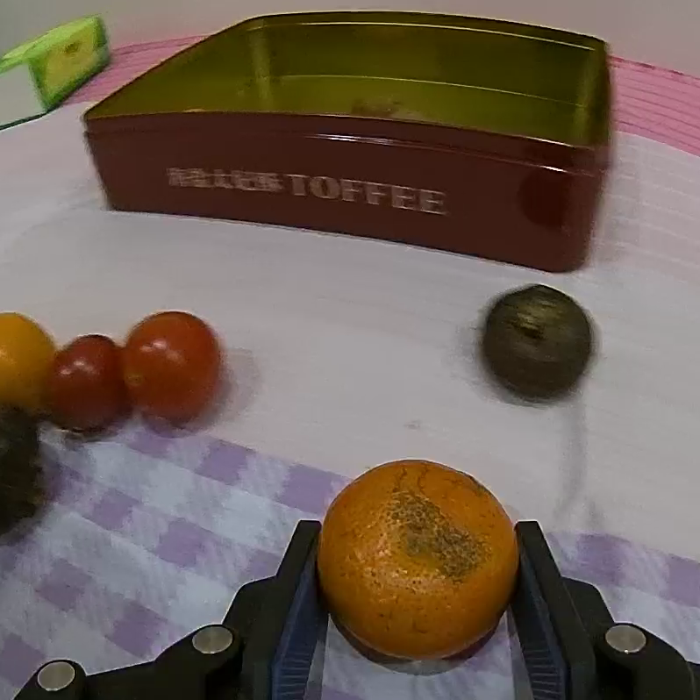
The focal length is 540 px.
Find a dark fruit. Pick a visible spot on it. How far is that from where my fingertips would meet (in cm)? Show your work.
Where the fingertips would meet: at (421, 545), depth ≈ 12.9 cm
Dark fruit: at (535, 344), depth ≈ 14.2 cm
Forward = object depth - fingertip depth = 14.2 - 12.9 = 1.3 cm
Right of the fingertips ≈ 3.1 cm
Down from the fingertips ≈ -5.1 cm
Straight-line distance = √(forward² + right² + down²) = √(1.3² + 3.1² + (-5.1)²) = 6.1 cm
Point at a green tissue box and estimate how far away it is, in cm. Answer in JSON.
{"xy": [43, 70], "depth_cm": 31.7}
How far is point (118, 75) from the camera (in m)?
0.380
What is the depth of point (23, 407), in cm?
13.4
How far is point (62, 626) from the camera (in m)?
0.108
